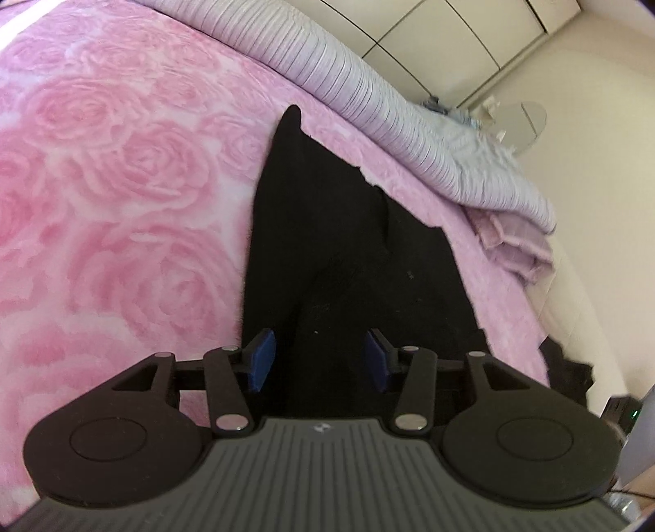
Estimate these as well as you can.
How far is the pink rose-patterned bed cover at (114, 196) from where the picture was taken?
6.7 in
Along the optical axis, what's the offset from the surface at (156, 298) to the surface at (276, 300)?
2.2 in
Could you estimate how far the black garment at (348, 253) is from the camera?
12.1 in
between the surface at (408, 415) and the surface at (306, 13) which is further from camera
the surface at (306, 13)
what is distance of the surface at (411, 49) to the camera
67.7 in
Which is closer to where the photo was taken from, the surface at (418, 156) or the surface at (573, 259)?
the surface at (418, 156)
